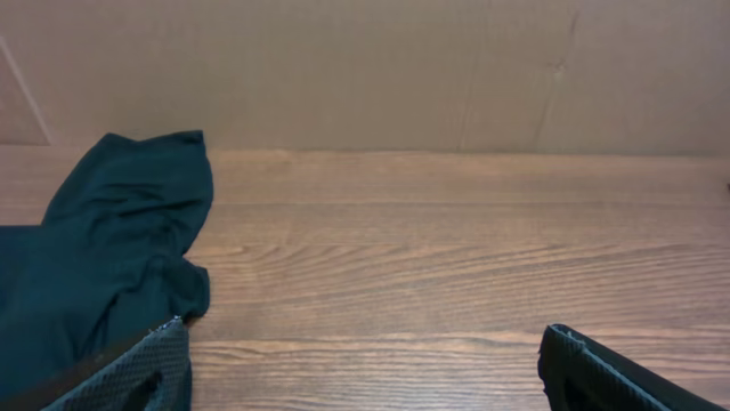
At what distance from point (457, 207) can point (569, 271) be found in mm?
154

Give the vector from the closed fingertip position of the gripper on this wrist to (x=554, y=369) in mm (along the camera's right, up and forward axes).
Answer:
(46, -5, -7)

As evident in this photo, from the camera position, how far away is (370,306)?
1.129 ft

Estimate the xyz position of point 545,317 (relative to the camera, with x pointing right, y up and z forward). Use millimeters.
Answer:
(168, -104, 345)

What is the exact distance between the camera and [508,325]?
33.4cm

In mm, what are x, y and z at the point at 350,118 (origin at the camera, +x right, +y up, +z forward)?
(-25, 142, 597)

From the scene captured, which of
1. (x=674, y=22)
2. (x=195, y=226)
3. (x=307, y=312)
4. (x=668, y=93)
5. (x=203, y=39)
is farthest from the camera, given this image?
(x=668, y=93)

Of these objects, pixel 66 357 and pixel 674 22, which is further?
pixel 674 22

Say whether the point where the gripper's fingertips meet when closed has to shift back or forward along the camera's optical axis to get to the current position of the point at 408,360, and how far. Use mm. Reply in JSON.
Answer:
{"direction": "forward", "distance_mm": 204}

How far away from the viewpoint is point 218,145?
0.602m

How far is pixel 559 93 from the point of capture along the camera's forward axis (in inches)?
24.02

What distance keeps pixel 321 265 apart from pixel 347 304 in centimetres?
5.9

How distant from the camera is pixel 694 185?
1.938ft

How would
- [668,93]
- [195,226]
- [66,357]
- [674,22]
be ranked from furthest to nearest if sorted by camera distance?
1. [668,93]
2. [674,22]
3. [195,226]
4. [66,357]

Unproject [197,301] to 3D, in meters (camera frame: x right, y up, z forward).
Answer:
(-0.149, -0.084, 0.325)

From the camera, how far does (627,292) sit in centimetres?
37.9

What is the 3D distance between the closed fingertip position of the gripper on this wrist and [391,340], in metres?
0.234

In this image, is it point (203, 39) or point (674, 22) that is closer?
point (203, 39)

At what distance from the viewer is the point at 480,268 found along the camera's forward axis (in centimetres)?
39.6

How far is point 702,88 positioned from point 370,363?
741 millimetres

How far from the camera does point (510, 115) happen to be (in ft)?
2.046

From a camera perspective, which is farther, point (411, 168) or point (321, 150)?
point (321, 150)

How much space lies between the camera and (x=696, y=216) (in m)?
0.511

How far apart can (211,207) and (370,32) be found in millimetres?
324

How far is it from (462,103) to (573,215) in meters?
0.241

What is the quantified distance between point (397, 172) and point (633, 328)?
345mm

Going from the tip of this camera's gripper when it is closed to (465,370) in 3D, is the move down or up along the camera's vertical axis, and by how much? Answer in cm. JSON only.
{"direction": "down", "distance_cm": 9.7}
